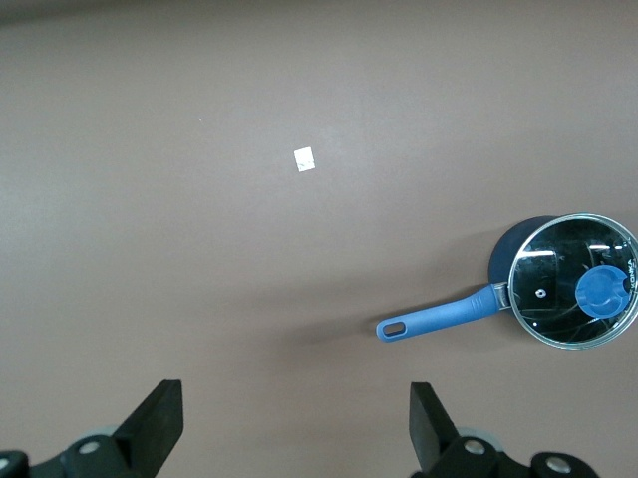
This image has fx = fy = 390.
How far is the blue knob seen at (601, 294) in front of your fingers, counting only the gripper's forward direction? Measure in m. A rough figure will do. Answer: Around 0.27 m forward.
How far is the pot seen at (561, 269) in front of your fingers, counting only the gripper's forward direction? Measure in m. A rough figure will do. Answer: Around 0.31 m forward.
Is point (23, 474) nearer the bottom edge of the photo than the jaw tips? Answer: Yes.
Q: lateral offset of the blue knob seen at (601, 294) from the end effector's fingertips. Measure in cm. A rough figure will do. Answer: 33 cm right.
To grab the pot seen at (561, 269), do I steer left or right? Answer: I'm going with right.
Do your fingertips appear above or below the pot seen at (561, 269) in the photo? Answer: In the photo, the fingertips are below the pot seen at (561, 269).
